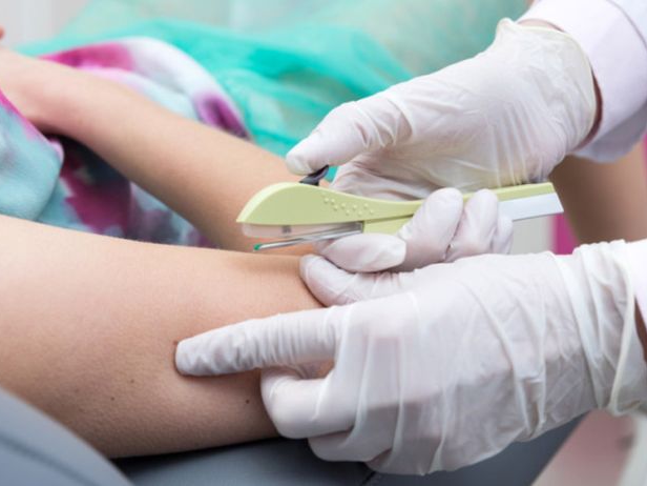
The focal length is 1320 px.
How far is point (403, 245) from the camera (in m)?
0.545
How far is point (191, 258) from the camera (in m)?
0.551
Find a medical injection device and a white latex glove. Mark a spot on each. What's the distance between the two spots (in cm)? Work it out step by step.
Medical injection device: pixel (359, 211), depth ≈ 54.8 cm
White latex glove: pixel (457, 129), depth ≈ 59.0 cm
Offset across the image ≈ 6.0 cm
Depth offset = 59.0 - 54.8 = 4.2 cm
Straight-line distance = √(offset across the image² + depth offset²) = √(6.0² + 4.2²) = 7.3 cm
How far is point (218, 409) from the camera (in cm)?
52.7
